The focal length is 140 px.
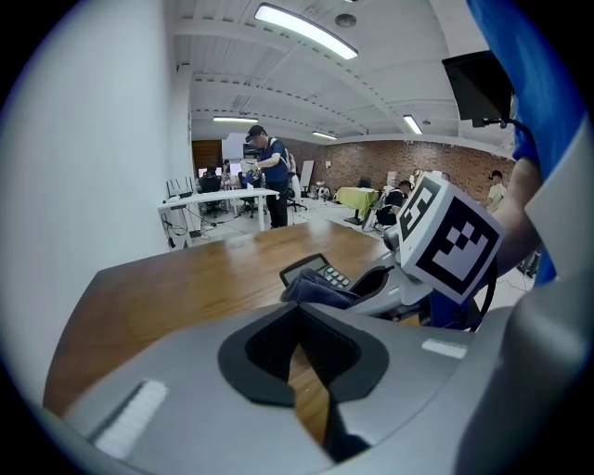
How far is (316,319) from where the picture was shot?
0.079 meters

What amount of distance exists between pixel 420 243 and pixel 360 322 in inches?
2.38

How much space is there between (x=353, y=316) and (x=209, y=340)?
0.268 feet

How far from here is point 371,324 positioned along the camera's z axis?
0.214ft

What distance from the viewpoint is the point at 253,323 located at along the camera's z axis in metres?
0.073

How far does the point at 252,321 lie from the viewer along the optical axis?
7.5 centimetres

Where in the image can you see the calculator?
(317, 270)

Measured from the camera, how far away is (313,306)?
9.4 cm

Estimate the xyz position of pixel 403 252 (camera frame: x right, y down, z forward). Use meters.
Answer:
(0.075, 0.012, 0.086)

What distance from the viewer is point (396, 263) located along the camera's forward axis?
0.424 feet

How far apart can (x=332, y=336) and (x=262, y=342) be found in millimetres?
40

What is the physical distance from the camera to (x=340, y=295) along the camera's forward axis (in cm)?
16.0

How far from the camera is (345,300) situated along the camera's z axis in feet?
0.513

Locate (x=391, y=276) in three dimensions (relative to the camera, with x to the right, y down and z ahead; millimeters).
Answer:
(93, 40, 122)

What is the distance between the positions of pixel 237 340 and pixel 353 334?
0.059 m

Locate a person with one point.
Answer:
(270, 186)
